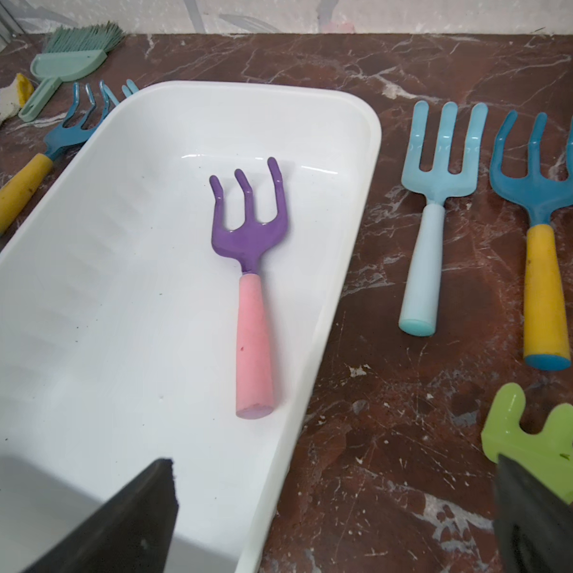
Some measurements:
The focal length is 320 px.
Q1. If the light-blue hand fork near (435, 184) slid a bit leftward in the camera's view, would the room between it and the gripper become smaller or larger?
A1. smaller

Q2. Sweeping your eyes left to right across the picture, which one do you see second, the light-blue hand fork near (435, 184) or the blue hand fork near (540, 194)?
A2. the blue hand fork

